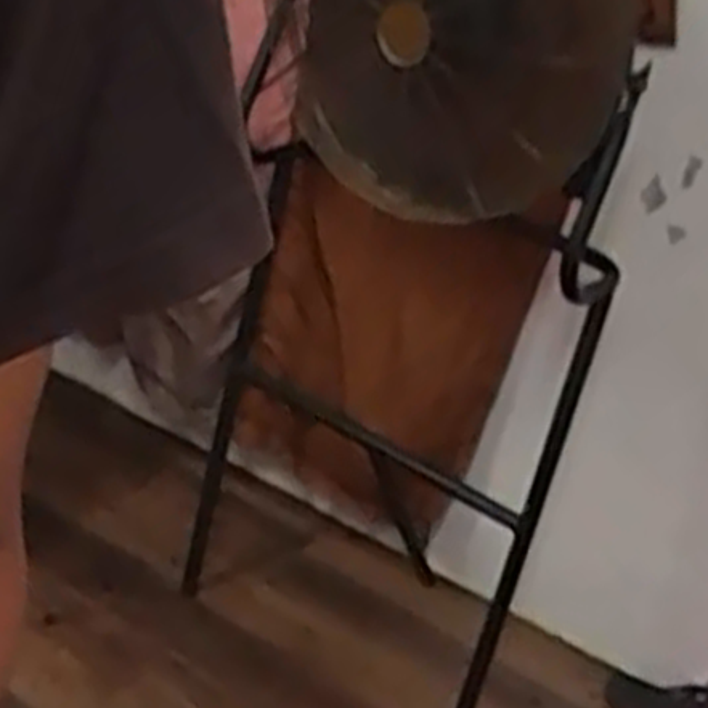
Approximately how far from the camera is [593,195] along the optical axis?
4.945ft

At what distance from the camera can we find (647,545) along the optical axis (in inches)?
74.76

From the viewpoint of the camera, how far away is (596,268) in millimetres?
1637

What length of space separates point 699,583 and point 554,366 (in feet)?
1.40

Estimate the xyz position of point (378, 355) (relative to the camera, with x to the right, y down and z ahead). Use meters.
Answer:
(0.036, 0.003, 1.953)

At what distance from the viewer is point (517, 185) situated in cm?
153.9

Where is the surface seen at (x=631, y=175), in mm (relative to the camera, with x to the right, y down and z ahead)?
(374, -240, 1762)

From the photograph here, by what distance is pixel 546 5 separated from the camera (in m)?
1.46

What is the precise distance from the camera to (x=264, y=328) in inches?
81.79

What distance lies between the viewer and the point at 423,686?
198.9 centimetres

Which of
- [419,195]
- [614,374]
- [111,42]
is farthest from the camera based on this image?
[614,374]

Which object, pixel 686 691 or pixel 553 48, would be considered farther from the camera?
pixel 686 691

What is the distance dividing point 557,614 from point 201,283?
188.2 cm

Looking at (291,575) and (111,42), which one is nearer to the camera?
(111,42)

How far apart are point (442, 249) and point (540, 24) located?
383 mm

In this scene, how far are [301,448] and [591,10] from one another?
94.8 cm

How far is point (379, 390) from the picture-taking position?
78.11 inches

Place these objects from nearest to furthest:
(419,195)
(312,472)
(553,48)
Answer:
1. (553,48)
2. (419,195)
3. (312,472)

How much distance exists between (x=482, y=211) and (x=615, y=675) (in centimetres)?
88.9

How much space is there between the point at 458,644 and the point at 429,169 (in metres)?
0.82

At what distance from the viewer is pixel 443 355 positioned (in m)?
1.86

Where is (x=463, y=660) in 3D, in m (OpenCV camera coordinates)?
(0.172, 0.484, 2.029)
